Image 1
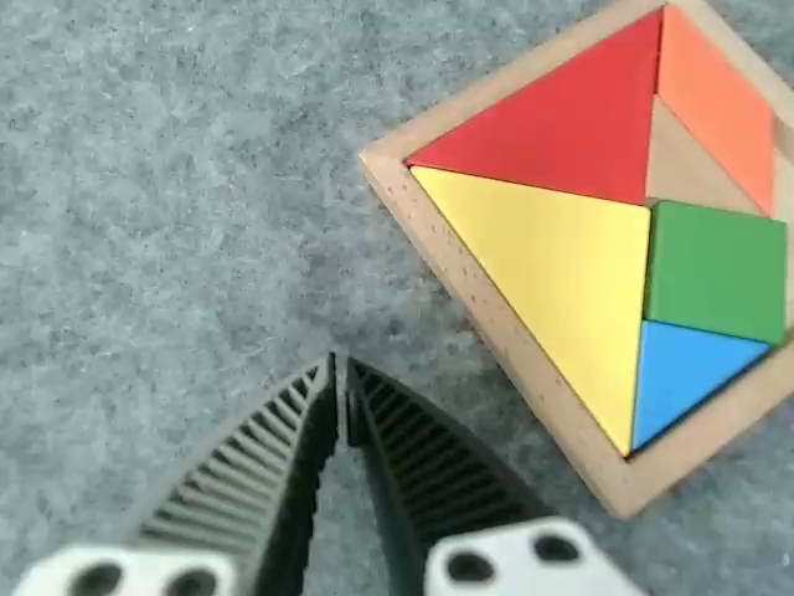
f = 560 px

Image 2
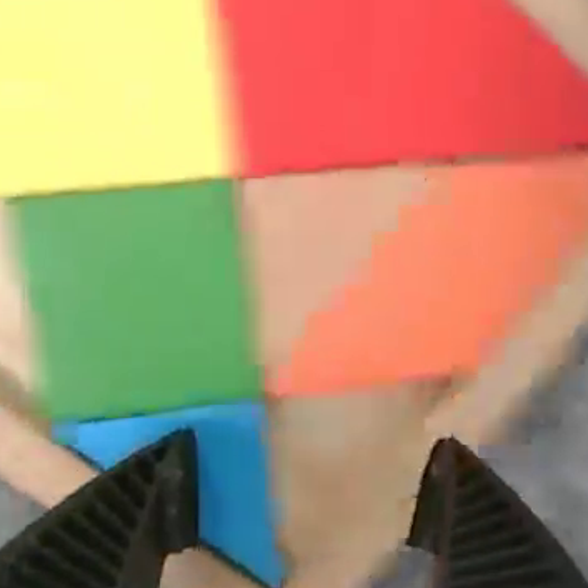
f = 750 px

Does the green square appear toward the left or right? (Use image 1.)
right
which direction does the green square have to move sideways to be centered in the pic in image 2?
right
